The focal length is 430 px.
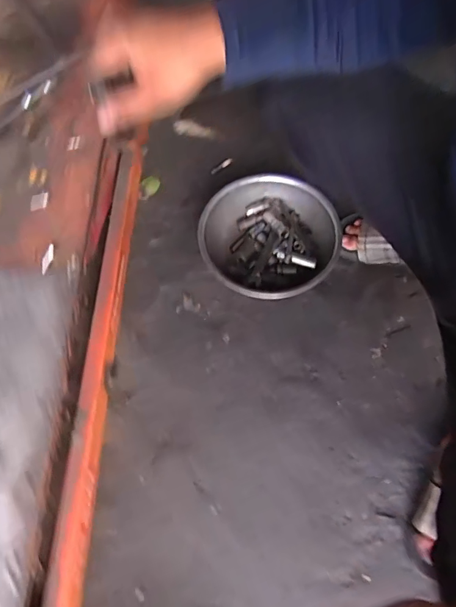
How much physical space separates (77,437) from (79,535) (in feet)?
0.47

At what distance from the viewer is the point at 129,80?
367mm

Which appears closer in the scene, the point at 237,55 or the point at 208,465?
the point at 237,55

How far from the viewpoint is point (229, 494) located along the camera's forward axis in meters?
0.72

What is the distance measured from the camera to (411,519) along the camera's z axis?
700mm

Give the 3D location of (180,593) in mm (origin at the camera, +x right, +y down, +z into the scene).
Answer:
(-74, 449, 661)

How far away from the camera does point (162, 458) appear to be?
0.74 m

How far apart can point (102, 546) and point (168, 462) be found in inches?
6.29

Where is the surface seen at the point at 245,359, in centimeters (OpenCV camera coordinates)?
(3.2, 10.4, 79.4)

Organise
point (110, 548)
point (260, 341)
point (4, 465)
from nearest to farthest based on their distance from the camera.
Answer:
point (4, 465)
point (110, 548)
point (260, 341)

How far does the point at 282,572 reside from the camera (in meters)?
0.68

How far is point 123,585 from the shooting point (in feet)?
2.17

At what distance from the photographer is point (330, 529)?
2.302 feet

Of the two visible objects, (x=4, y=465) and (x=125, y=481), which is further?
(x=125, y=481)

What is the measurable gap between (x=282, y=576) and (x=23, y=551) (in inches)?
19.32

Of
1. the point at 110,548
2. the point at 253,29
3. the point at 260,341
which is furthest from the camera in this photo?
the point at 260,341

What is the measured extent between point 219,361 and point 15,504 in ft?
1.57

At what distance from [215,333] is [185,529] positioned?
342mm

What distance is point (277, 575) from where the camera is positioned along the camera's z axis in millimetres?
675

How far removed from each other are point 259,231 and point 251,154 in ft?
0.84

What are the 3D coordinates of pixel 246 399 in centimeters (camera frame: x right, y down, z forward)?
(3.3, 17.0, 75.5)

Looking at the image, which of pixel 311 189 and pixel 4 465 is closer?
pixel 4 465

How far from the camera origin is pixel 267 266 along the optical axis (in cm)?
84.4
